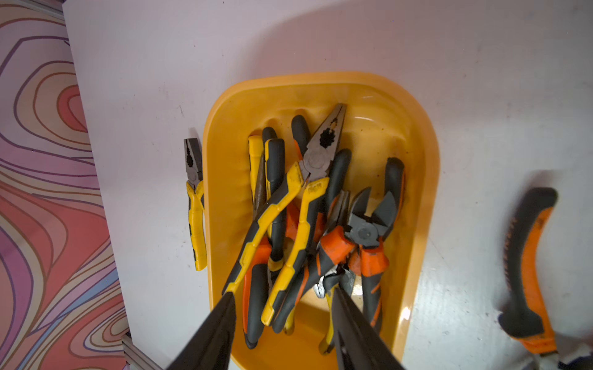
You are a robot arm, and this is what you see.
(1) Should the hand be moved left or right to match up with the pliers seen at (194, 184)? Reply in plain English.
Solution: The pliers seen at (194, 184)? left.
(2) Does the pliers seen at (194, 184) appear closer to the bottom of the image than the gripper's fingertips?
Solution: No.
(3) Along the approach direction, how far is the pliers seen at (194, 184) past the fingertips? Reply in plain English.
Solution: About 18.6 cm along the axis.
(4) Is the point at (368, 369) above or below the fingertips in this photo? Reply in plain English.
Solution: In the photo, the point at (368, 369) is below the fingertips.
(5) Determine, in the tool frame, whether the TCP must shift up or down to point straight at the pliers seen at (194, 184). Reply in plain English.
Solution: It's down in the gripper's frame.
